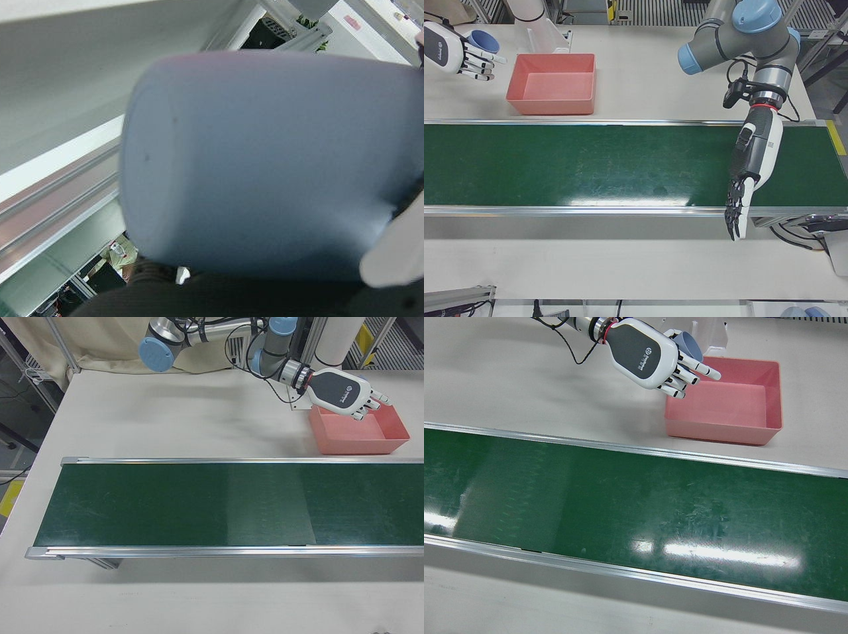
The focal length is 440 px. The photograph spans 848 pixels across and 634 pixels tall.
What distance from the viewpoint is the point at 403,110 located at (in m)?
0.111

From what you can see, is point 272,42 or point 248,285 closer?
point 248,285

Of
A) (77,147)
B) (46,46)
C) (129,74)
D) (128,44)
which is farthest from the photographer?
(77,147)

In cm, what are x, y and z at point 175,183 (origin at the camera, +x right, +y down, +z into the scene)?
(-0.9, 0.6, 10.7)

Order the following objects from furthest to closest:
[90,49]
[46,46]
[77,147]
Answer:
[77,147]
[90,49]
[46,46]

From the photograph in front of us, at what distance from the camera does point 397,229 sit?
0.091 m

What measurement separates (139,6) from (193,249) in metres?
0.569

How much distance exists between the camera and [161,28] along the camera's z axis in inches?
29.37

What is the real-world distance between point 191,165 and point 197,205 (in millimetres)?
10

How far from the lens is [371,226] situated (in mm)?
111

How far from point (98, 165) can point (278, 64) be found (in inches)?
10.81

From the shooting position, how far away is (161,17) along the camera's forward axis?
711mm

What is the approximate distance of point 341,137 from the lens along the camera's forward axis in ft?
0.352

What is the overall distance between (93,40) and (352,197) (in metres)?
0.545

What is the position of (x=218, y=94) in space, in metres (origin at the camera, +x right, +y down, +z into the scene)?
(0.002, -0.016, 0.109)

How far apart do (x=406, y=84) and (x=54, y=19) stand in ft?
1.479

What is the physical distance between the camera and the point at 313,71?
0.114 meters

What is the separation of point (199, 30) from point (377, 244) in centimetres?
87.9

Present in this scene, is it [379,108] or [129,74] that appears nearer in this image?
[379,108]

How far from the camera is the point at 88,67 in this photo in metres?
0.640

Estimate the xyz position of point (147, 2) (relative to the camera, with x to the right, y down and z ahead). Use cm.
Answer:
(-9.1, -22.3, 62.9)

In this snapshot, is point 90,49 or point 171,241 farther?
point 90,49

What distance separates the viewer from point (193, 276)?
0.405 feet
